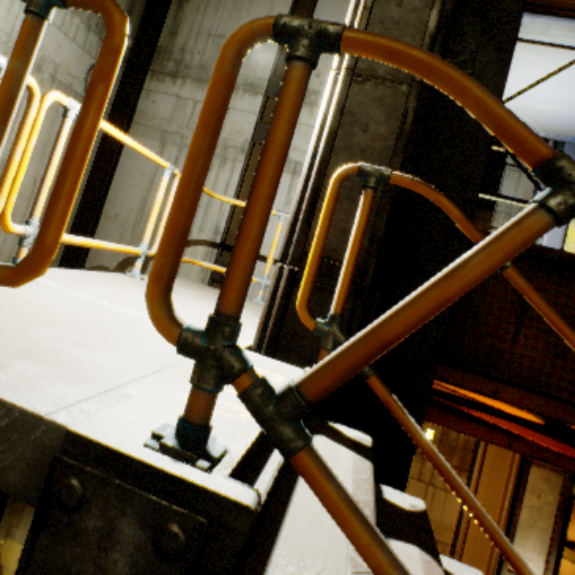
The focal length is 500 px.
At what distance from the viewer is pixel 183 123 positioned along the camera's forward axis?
10673mm

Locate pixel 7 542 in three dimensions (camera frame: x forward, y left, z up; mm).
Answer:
(11198, 5896, -5190)

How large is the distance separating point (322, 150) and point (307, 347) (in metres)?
1.39

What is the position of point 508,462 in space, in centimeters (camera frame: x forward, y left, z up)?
(726, -282, -217)

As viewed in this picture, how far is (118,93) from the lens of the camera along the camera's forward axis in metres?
10.7

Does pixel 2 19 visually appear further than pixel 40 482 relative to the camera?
Yes

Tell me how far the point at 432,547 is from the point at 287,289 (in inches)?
65.0

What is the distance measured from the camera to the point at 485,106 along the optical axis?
1.38 meters

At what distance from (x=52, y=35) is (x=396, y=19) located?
7.34 metres

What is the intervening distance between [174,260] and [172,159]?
9844mm

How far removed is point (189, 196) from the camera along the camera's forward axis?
1.51 m

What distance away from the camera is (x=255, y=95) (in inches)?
411

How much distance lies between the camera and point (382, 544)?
1.45 m

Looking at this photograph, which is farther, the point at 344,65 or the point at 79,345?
the point at 344,65

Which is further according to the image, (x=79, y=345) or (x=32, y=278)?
(x=79, y=345)

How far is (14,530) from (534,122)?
1233 cm

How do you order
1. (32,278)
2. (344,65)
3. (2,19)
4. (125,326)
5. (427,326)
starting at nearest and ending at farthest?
(32,278), (125,326), (344,65), (427,326), (2,19)

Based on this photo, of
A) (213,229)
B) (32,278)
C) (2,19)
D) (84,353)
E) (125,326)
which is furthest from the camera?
(213,229)

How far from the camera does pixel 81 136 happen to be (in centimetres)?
156

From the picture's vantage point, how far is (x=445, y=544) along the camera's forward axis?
9.96 meters

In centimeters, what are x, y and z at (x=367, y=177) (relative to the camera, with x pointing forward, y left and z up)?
(312, -49, 71)

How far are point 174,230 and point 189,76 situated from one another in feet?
34.1

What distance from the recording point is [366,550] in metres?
1.44
